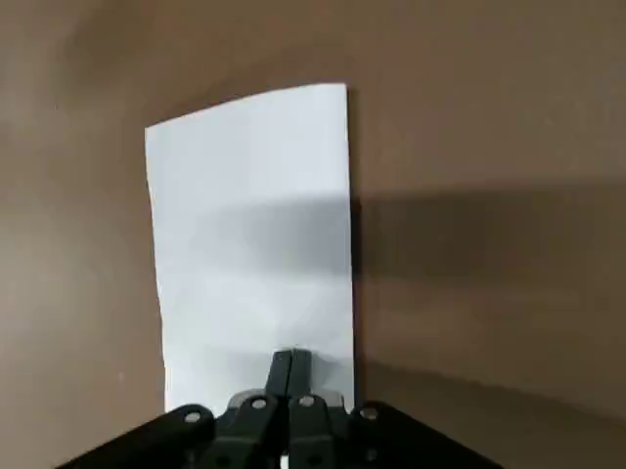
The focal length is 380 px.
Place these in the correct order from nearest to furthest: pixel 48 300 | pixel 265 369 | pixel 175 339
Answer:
pixel 265 369 < pixel 175 339 < pixel 48 300

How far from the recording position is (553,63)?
4.10 inches

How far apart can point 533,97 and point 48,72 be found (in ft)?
1.159

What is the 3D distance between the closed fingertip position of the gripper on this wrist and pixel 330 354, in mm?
16

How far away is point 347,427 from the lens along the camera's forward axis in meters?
0.104

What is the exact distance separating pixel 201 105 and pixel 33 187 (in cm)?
25.4

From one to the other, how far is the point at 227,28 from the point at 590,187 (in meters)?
0.162

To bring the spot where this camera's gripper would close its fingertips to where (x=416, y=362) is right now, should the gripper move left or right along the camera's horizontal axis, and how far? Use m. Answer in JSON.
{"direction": "right", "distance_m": 0.046}

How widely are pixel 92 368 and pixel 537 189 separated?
1.091ft

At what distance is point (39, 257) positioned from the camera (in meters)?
0.349

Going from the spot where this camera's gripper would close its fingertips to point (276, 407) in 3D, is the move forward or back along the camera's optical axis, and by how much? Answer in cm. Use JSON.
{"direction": "back", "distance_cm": 4.5}

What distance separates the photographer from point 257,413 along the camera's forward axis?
0.103 meters

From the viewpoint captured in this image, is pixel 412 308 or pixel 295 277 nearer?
pixel 412 308

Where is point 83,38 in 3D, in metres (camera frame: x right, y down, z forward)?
(-0.163, -0.140, 0.265)

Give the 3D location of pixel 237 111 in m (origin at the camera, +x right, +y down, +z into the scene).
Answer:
(-0.035, -0.057, 0.172)

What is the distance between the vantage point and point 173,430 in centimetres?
9.7

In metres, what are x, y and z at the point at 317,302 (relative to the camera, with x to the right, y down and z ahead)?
(0.001, 0.027, 0.157)

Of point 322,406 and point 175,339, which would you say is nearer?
point 322,406

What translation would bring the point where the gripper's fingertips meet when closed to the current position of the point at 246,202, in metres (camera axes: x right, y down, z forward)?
(-0.022, -0.070, 0.018)

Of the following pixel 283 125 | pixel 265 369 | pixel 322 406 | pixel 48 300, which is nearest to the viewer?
pixel 322 406

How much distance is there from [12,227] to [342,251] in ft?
1.305

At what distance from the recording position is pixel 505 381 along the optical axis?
12.0 centimetres

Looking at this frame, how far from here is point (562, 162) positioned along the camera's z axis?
0.344ft

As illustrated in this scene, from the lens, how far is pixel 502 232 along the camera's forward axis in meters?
0.116

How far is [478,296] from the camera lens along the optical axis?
0.122m

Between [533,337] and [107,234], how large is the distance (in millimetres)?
264

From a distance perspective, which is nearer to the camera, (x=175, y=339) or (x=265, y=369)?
(x=265, y=369)
